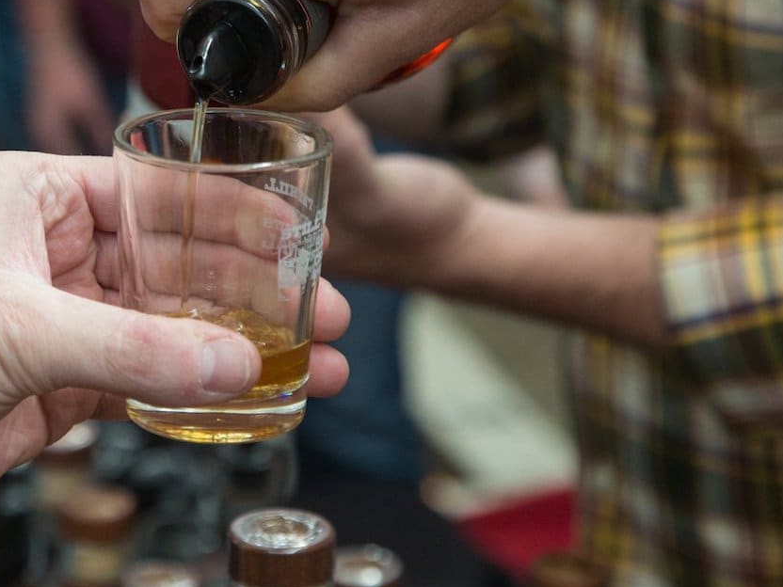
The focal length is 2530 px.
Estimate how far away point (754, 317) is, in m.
0.849
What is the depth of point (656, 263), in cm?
86.4
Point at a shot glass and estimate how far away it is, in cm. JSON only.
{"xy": [227, 250], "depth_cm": 60.1}
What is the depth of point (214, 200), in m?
0.594
